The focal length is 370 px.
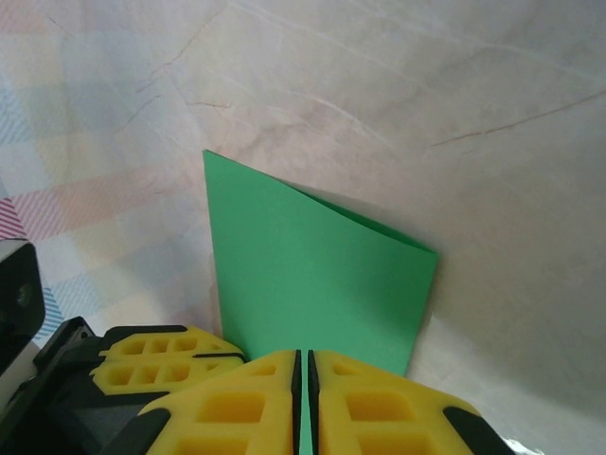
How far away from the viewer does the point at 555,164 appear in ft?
0.208

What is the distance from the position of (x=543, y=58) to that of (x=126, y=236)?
23.9 centimetres

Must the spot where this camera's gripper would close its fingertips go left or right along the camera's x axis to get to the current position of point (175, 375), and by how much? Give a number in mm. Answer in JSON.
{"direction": "left", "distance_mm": 55}

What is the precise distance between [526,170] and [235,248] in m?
0.107

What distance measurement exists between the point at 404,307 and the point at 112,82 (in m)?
0.166

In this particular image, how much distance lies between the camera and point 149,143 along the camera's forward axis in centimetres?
17.0

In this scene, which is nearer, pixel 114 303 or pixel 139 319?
pixel 139 319

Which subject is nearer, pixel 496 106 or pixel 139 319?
pixel 496 106

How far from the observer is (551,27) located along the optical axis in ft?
0.188

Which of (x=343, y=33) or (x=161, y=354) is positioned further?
(x=161, y=354)

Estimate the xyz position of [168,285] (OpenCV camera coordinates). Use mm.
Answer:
(-77, 34, 219)

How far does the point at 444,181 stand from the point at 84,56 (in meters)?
0.193

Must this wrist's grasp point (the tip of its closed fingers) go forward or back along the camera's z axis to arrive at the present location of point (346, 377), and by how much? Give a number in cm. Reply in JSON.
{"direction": "back", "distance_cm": 2.0}

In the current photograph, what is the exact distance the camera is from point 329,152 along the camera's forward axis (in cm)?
9.7

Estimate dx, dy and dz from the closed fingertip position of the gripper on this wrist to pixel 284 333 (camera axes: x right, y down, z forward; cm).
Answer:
(-0.7, 0.6, 5.2)

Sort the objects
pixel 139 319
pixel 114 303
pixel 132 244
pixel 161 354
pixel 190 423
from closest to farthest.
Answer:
pixel 190 423 < pixel 161 354 < pixel 132 244 < pixel 139 319 < pixel 114 303

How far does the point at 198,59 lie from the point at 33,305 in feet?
0.418

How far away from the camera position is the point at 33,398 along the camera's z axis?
0.479 feet

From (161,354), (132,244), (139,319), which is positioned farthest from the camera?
(139,319)

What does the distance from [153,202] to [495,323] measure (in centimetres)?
16.3

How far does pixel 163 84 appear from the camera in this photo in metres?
0.143

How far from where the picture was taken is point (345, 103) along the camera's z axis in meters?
0.089

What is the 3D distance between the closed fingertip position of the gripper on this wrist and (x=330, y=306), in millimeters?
30

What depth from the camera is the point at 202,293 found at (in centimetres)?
18.8

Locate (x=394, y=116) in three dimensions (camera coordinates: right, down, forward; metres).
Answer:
(0.021, -0.025, 0.081)

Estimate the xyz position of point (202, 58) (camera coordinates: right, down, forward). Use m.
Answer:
(-0.031, -0.056, 0.121)

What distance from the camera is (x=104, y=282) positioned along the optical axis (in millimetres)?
333
